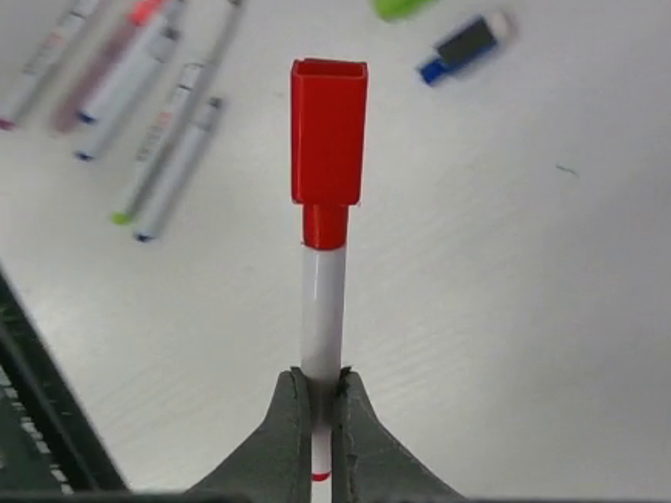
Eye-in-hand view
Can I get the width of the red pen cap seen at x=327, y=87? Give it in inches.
0.5
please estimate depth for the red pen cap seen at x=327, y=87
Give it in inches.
4.0
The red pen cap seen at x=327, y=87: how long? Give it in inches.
1.4
